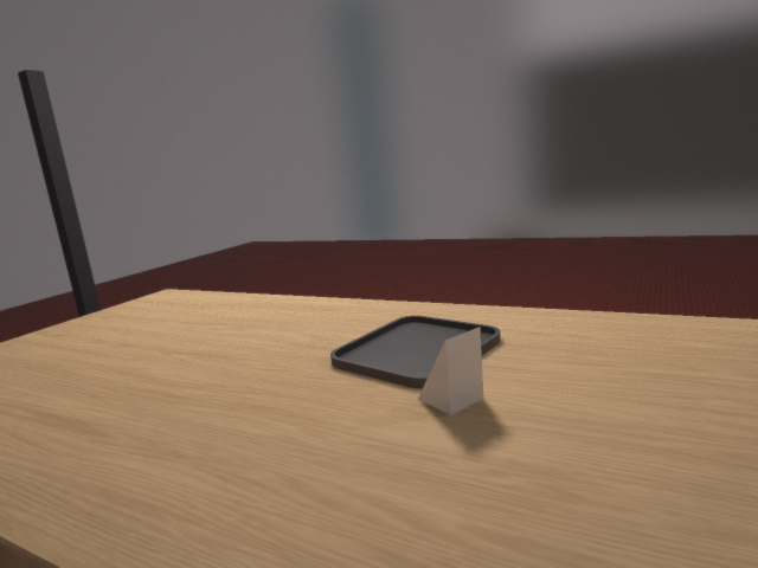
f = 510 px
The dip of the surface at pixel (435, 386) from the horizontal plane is 90 deg.
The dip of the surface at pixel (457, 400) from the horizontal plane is 90 deg.
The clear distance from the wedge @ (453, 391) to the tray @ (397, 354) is 0.7 cm.
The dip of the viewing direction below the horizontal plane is 14 deg.
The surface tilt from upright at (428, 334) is 90 deg.
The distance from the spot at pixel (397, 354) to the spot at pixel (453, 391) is 16.1 cm.
